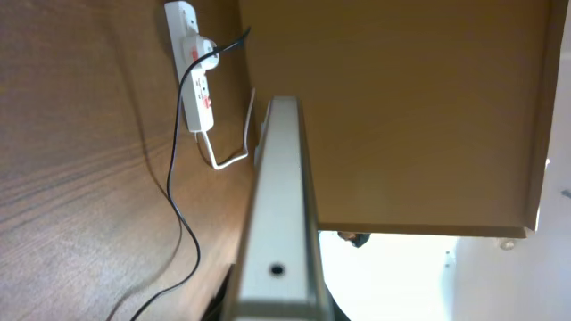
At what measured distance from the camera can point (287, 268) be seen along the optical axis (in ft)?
0.237

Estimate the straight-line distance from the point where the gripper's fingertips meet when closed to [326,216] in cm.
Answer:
87.5

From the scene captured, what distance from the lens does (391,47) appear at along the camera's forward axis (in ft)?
2.431

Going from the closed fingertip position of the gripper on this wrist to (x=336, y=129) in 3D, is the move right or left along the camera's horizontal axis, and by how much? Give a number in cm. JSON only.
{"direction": "right", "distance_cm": 14.8}

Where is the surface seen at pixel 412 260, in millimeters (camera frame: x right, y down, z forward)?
(1180, 930, 2688)

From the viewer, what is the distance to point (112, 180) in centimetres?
32.3

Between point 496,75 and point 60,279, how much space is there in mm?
916

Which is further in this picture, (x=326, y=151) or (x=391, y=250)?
(x=391, y=250)

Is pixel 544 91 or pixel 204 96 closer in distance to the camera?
pixel 204 96

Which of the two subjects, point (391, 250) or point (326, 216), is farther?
point (391, 250)

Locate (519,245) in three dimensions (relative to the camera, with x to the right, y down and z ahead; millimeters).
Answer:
(2014, 729, 2470)

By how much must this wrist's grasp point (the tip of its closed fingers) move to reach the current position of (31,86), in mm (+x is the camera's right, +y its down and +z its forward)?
(-214, -96, 147)

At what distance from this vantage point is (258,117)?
0.881 meters

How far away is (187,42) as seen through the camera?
44.6cm

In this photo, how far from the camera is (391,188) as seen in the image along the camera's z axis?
0.867 meters

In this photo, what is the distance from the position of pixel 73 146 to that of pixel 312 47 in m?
0.648

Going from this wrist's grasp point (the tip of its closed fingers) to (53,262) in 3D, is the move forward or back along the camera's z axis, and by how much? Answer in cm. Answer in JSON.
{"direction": "forward", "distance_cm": 15.6}

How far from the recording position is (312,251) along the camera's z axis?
3.05 inches

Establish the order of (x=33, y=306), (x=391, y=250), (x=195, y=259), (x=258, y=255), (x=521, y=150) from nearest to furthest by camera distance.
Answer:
(x=258, y=255) → (x=33, y=306) → (x=195, y=259) → (x=521, y=150) → (x=391, y=250)

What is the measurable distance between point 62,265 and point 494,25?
3.011ft

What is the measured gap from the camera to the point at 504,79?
71.4 centimetres

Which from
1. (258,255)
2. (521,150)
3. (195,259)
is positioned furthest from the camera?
(521,150)

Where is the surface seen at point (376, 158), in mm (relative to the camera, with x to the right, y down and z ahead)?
(265, -8, 844)

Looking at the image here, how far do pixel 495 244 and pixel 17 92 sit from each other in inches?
124.62

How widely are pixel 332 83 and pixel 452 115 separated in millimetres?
330

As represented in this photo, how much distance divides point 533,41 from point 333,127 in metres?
0.512

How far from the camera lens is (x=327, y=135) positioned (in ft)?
2.799
